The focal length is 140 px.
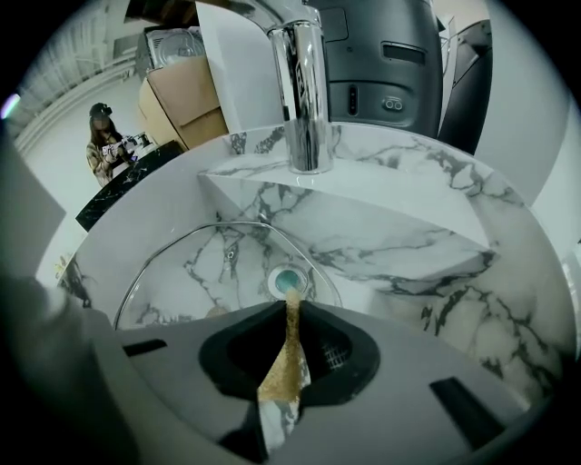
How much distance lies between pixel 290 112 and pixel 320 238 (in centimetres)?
12.7

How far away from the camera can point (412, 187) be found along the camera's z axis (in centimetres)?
9.8

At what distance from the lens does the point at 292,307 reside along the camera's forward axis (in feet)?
0.327

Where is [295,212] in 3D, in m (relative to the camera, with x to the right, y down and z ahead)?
(0.003, -0.022, 0.141)

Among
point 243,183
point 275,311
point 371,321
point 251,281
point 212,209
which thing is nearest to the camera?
point 371,321

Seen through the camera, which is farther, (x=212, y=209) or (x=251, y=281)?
(x=212, y=209)

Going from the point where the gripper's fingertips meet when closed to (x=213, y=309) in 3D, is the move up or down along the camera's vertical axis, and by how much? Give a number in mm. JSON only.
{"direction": "down", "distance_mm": 58}

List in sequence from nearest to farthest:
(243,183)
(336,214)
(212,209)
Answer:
(336,214)
(243,183)
(212,209)

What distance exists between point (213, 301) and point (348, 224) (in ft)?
0.689

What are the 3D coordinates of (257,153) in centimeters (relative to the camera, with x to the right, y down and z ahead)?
(-5.8, -13.6, 20.7)

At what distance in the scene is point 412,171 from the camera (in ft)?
0.357

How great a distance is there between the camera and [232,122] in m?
0.454

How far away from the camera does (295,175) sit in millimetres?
130

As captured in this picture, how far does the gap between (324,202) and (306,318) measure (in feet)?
0.297

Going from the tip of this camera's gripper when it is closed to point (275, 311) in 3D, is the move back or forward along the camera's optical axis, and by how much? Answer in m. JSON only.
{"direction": "back", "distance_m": 0.019}

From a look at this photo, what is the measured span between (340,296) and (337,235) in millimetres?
90

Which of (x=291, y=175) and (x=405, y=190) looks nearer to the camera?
(x=405, y=190)

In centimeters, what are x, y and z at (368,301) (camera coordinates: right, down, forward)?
(9.9, 8.9, 15.5)

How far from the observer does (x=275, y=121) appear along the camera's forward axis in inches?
23.25

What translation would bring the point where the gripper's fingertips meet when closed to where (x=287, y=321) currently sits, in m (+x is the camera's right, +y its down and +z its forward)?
(0.003, 0.016, -0.009)

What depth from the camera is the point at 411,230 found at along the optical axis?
8.2 cm

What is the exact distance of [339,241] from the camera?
0.136 m

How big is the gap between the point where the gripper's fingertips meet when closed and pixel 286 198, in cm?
9.2

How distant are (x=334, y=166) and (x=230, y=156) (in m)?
0.208

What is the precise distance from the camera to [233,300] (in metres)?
0.179

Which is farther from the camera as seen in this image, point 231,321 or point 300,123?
point 300,123

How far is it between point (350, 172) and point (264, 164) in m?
0.106
